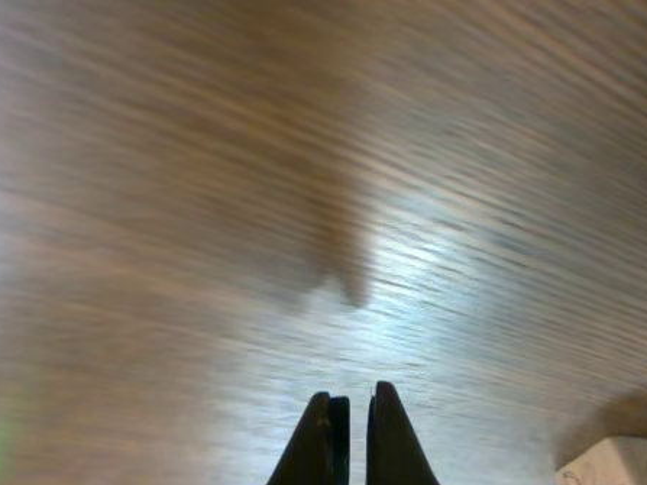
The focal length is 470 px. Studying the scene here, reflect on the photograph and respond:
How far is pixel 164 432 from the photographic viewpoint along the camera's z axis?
0.13 m

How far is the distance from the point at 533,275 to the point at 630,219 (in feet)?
0.07

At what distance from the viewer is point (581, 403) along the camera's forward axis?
0.431ft

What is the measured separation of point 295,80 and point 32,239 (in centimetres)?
5.6

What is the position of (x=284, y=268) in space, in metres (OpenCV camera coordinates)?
(-0.008, 0.005, 0.092)

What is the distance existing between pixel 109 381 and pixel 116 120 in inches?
2.75

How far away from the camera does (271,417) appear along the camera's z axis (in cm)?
12.8

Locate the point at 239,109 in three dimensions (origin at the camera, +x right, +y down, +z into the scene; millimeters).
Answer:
(-12, -20, 71)

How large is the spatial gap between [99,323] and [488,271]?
3.24 inches

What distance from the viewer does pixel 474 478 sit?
0.528ft

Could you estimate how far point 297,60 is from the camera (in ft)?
0.22

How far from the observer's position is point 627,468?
0.457 feet

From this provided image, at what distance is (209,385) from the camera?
0.12m

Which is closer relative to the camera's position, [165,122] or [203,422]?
[165,122]

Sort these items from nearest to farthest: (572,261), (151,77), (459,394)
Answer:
1. (151,77)
2. (572,261)
3. (459,394)

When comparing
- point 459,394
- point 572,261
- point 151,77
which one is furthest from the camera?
point 459,394

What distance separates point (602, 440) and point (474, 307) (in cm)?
8.9

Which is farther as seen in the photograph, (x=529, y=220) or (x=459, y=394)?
(x=459, y=394)

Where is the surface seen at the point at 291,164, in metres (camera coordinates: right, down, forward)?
(-0.005, -0.013, 0.078)

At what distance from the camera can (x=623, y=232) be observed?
90 millimetres

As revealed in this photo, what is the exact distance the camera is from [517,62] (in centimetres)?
6.8

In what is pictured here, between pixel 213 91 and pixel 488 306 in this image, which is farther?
pixel 488 306

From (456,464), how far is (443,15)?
140 millimetres
